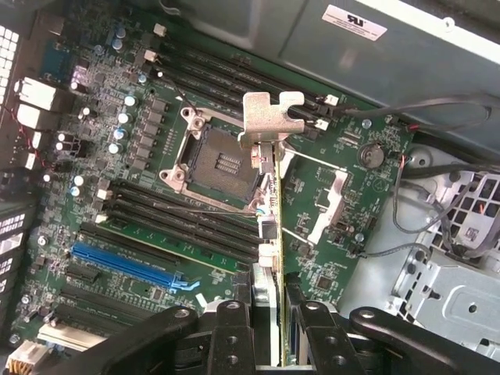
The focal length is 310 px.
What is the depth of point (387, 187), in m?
0.28
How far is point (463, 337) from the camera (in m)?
0.21
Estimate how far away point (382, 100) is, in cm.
24.7
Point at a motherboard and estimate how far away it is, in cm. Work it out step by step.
Position in the image: (146, 230)
Edges: (41, 168), (383, 204)
Size in pixels = √((383 - 41)² + (204 - 168)²) = 344 px
Actual size ≈ 30.0 cm
Depth = focal length × actual size / size in pixels = 310 × 30.0 / 344 = 27.0 cm
